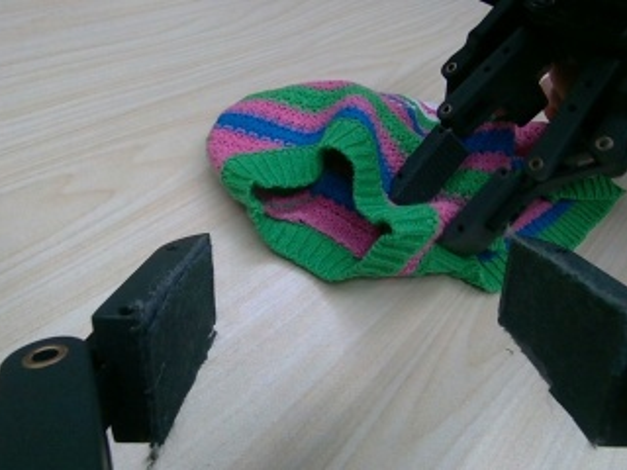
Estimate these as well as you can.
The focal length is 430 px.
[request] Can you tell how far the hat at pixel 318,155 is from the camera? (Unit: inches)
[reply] 8.0 inches
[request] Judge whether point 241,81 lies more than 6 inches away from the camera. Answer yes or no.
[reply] Yes
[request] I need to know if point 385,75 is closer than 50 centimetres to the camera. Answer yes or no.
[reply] Yes
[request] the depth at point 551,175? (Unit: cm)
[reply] 15.9 centimetres
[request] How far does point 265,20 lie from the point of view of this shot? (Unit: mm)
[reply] 350 millimetres
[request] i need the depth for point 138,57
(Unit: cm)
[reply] 28.5 centimetres
